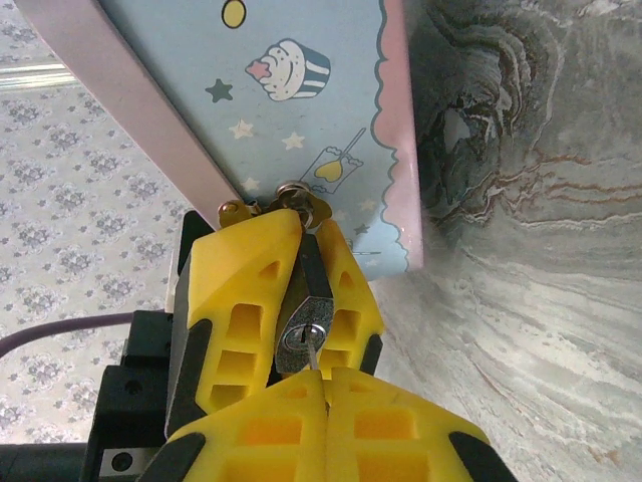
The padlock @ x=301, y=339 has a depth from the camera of 10.9 centimetres.
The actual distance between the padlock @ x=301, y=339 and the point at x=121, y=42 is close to 8.4 centimetres.
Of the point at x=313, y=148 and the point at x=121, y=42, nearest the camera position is the point at x=121, y=42.
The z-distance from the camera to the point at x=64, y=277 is 67.7 centimetres.
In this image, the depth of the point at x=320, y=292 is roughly 10.3 centimetres.
